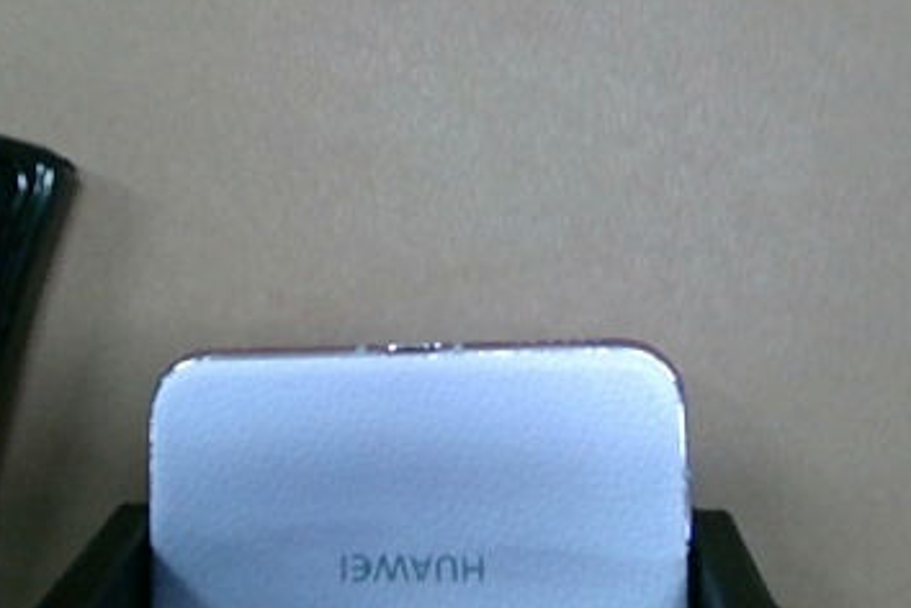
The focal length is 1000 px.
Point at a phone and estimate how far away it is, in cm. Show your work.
Position in the image: (423, 547)
Edge pixels: (156, 562), (686, 556)
Apparent span = √((686 − 156)² + (562 − 556)²) = 530 px
Physical span ≈ 7.1 cm
Distance = focal length × physical span / apparent span = 1000 × 7.1 / 530 = 13.4 cm
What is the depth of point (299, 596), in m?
0.131
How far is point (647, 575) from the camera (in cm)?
13.1
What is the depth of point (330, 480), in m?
0.134
